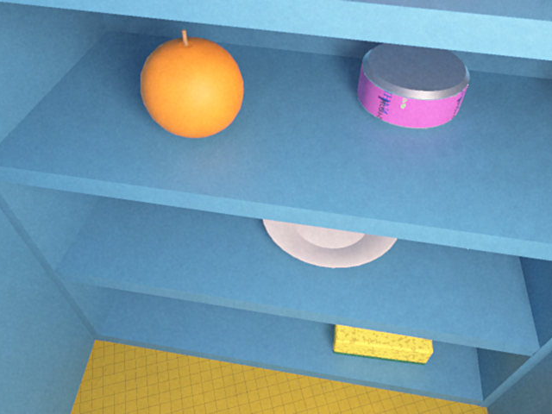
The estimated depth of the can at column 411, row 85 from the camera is 31.8 cm.
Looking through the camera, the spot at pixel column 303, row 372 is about 48.9 cm away.
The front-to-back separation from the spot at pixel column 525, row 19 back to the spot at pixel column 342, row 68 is 22.6 cm.
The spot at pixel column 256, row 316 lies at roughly 52.8 cm from the camera.
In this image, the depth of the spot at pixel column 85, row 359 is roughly 50.1 cm.
